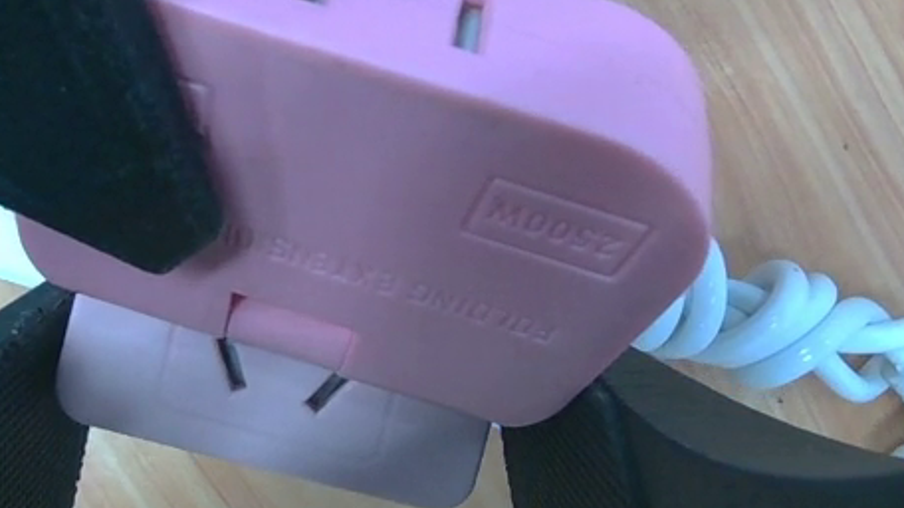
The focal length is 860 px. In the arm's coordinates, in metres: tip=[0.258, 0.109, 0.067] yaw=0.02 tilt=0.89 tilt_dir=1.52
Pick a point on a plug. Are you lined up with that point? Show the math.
Plug: pixel (431, 173)
Spot straight below the gripper: (297, 279)
Offset right in the image: about 0.007 m
Offset up in the image: about 0.018 m
Image right, in the arm's axes = (cos(yaw), sin(yaw)) = (cos(0.02), sin(0.02)) = (1.000, 0.020)
Image up, in the arm's axes = (-sin(yaw), cos(yaw)) = (-0.020, 1.000)
Move = offset right * image right + offset up * image up = 0.007 * (1.000, 0.020) + 0.018 * (-0.020, 1.000) = (0.007, 0.018) m
New position = tip + move = (0.258, 0.109) + (0.007, 0.018) = (0.265, 0.127) m
Length of the move = sqrt(0.007^2 + 0.018^2) = 0.019 m
Lined up (within 0.02 m)? 0.019 < 0.02, so yes
